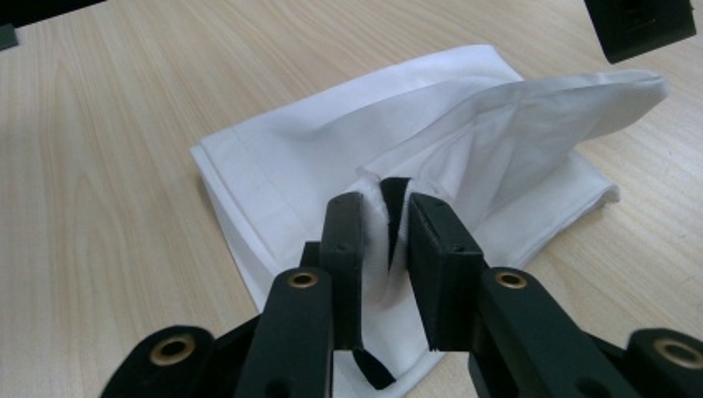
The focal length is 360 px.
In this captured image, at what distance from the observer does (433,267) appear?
78mm

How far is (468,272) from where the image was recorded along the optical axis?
0.241 feet

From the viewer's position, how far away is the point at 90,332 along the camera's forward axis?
0.171m

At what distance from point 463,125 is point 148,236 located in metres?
0.175

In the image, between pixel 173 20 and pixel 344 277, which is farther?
pixel 173 20

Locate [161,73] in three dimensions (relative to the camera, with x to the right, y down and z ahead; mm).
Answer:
(-151, -101, 286)

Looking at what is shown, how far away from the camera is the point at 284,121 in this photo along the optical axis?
0.701 feet

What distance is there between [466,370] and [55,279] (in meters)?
0.210

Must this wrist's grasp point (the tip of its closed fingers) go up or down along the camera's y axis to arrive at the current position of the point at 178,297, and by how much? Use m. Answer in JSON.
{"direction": "down", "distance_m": 0.040}

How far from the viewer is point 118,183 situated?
0.224 m

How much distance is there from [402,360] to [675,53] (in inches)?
11.56

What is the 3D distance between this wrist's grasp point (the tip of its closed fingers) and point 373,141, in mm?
88

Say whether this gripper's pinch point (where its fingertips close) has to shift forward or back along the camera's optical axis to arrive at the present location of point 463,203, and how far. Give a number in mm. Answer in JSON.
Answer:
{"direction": "forward", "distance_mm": 39}

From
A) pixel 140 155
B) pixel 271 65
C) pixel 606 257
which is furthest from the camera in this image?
pixel 271 65

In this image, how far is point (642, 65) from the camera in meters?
0.252

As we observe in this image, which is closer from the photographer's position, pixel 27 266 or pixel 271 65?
pixel 27 266

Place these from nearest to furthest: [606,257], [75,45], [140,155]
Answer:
[606,257], [140,155], [75,45]

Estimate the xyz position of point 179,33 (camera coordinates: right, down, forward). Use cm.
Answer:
(-15.2, -14.9, 31.9)

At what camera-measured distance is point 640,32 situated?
0.127 metres

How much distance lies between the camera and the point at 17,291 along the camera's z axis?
0.610 feet

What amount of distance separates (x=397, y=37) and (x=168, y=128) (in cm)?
19.0

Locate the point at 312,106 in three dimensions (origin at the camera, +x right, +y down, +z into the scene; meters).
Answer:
(-0.023, -0.058, 0.223)

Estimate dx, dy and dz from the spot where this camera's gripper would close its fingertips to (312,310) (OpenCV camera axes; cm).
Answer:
(-1.5, 1.1, -5.1)

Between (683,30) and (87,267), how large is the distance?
0.922 feet

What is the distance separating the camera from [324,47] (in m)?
0.293

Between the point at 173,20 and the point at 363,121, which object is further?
the point at 173,20

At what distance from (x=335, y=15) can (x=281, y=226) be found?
23.3cm
